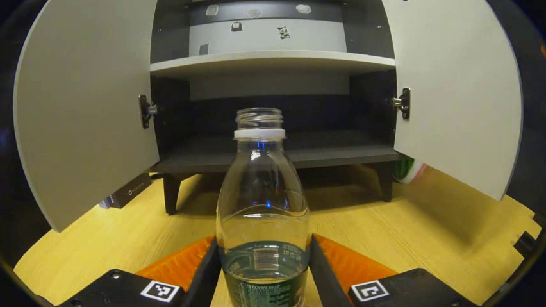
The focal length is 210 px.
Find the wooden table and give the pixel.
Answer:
(432, 231)

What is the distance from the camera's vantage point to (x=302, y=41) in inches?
21.38

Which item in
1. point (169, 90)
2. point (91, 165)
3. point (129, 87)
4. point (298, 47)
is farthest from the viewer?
point (298, 47)

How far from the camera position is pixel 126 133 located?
0.776 feet

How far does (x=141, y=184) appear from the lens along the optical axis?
1.585 ft

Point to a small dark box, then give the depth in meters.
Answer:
[129, 191], 0.427 meters

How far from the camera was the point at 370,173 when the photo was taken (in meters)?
0.55

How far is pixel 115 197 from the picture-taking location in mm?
375

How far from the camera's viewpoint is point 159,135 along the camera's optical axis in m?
0.34

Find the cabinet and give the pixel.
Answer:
(266, 63)

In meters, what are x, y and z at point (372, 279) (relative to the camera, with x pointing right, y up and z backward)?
(0.051, -0.072, -0.076)

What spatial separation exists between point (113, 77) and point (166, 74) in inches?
6.12

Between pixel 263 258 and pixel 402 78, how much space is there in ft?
1.28

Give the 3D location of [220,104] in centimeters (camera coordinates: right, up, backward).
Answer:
(-14.6, 15.7, -54.7)

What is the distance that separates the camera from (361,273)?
3.28 inches

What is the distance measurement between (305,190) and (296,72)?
34.3 cm

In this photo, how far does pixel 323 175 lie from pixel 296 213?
45.4 cm

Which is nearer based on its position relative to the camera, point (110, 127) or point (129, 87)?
point (110, 127)

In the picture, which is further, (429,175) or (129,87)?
(429,175)

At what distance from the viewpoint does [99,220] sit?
0.32m
